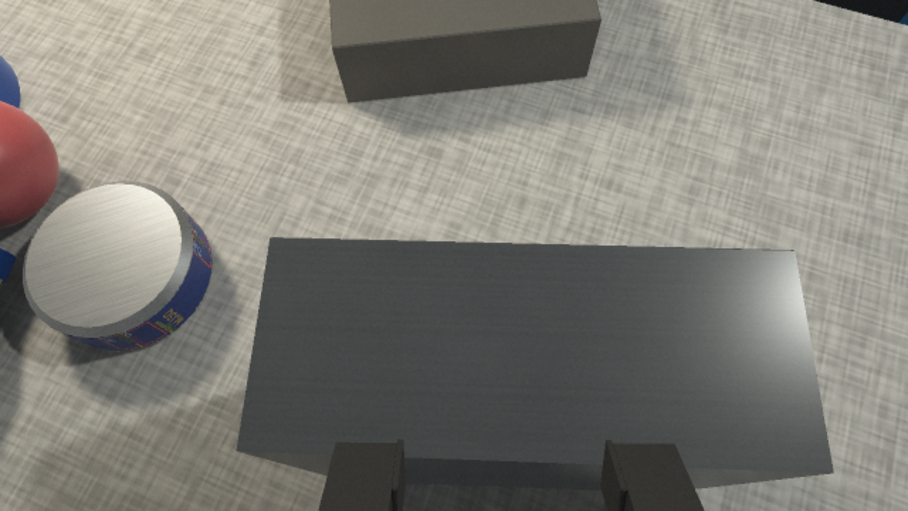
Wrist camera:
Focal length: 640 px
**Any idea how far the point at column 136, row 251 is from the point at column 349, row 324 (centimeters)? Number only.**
19.0

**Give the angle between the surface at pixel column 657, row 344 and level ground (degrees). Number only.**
0

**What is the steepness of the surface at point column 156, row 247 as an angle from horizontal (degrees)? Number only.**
0

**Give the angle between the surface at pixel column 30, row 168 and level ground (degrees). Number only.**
78

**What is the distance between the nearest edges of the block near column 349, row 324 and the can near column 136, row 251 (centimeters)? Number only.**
8.8

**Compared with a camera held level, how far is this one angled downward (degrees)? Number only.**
68

